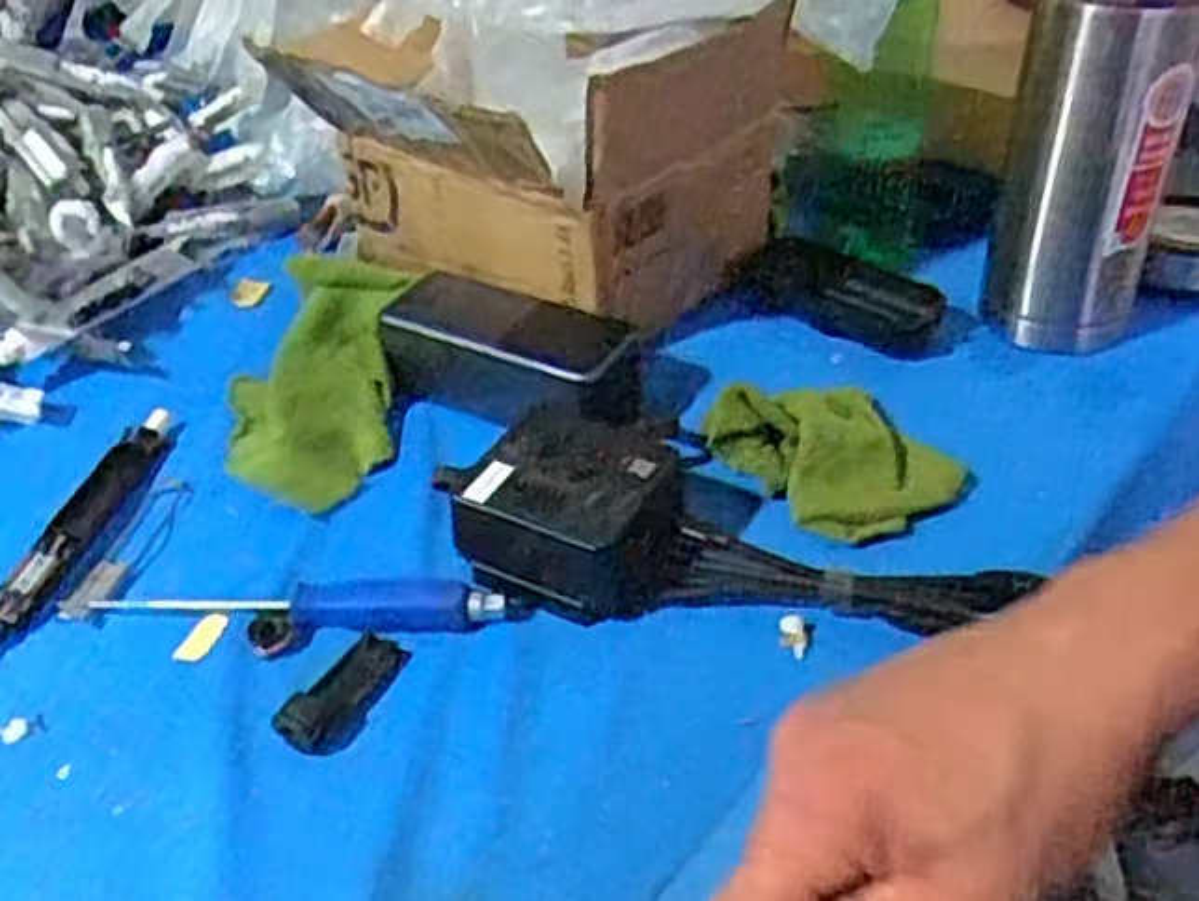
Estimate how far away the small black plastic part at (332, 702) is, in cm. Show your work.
Opposite edges: (395, 640), (295, 750)
Physical size: about 5.8 cm
Size in pixels = sqrt((395 - 295)^2 + (750 - 640)^2) = 149 px
Focal length: about 1210 px
Depth = focal length * physical size / size in pixels = 1210 * 5.8 / 149 = 47.1 cm
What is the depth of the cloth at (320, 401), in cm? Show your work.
Opposite edges: (335, 254), (304, 511)
Physical size: about 13.5 cm
Size in pixels = sqrt((335 - 304)^2 + (511 - 254)^2) = 259 px
Depth = focal length * physical size / size in pixels = 1210 * 13.5 / 259 = 63.1 cm
